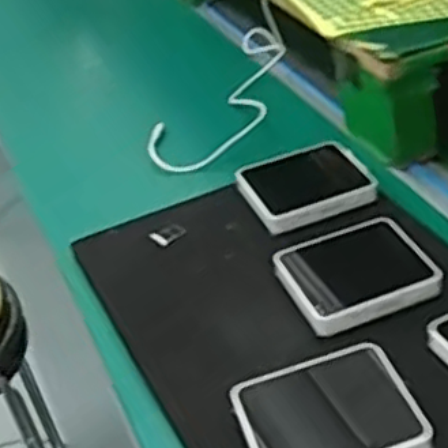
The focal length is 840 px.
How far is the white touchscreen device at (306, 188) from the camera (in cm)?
71.8
